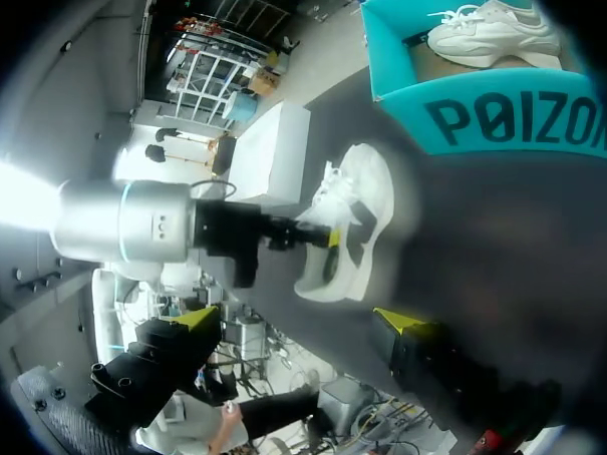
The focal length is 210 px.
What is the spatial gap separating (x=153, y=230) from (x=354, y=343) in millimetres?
382

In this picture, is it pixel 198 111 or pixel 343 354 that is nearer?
pixel 343 354

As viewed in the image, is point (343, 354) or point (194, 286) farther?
point (194, 286)

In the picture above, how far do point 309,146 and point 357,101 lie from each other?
0.19 meters

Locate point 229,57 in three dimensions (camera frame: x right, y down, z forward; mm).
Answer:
(-1080, -2551, 2256)

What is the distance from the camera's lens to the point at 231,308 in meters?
2.36

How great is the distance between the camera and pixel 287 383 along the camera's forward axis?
167.7 cm

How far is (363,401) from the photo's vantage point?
83.5cm

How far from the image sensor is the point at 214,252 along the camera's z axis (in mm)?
234

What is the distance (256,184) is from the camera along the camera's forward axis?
564 mm

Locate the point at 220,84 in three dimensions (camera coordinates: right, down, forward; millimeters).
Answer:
(-1635, -2875, 3290)

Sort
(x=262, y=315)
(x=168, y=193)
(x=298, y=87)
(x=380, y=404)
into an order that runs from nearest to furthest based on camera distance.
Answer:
(x=168, y=193) < (x=262, y=315) < (x=380, y=404) < (x=298, y=87)

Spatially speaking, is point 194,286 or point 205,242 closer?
point 205,242

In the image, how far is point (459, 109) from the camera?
0.16 metres

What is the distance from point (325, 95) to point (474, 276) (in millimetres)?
570

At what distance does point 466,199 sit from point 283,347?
6.586 ft

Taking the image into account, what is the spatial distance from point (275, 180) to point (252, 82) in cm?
298.9

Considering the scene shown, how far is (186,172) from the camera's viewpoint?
4.03 metres

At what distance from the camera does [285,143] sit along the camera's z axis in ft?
1.72

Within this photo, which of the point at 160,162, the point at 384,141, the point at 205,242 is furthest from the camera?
the point at 160,162

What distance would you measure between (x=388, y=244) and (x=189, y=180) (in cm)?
468.2

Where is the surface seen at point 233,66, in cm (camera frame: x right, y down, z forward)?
(-120.8, -285.2, 278.5)

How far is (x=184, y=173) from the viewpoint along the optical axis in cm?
400.0
